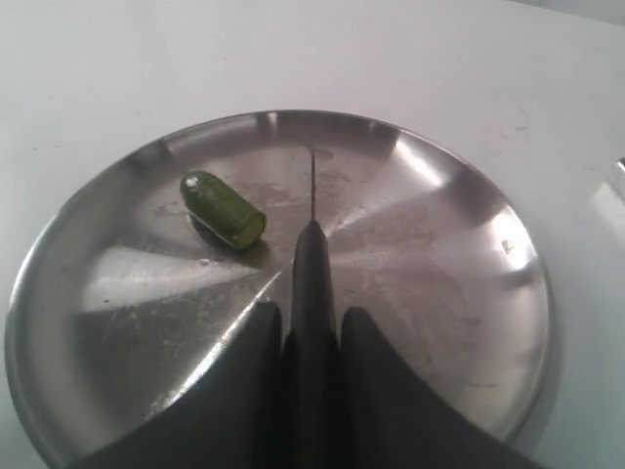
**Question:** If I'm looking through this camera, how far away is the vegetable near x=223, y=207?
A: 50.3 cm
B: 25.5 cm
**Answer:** B

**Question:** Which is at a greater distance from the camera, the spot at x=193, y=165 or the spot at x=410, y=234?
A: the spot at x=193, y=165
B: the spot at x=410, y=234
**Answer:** A

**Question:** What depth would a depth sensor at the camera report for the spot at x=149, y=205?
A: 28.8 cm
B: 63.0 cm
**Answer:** A

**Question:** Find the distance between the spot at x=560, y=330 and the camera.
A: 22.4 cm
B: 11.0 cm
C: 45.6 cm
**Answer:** A

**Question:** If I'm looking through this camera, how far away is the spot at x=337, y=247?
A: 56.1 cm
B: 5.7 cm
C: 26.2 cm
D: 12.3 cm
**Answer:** C

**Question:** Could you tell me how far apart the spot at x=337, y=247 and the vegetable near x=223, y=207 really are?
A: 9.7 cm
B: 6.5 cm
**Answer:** B

